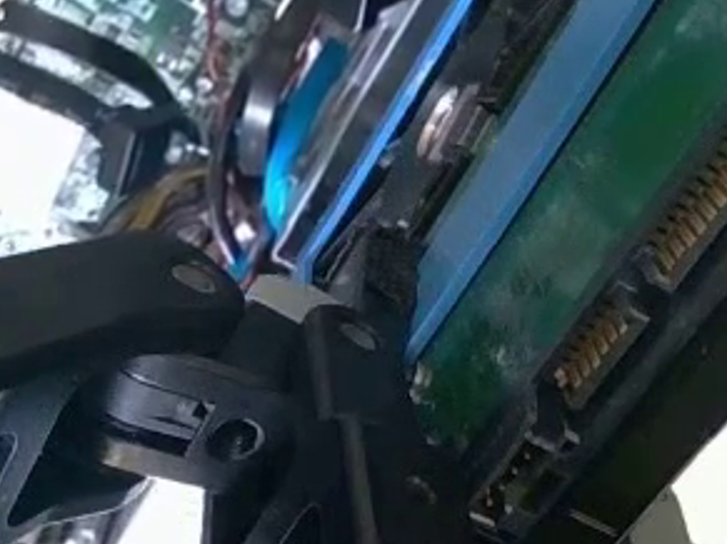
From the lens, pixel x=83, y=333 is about 0.091 meters away.
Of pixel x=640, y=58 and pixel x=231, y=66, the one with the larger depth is pixel x=231, y=66.
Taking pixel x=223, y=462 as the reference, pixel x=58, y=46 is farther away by 0.117 meters.
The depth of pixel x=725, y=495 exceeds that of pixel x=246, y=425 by 0.336 meters.
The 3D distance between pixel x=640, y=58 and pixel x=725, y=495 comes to 0.377 meters.
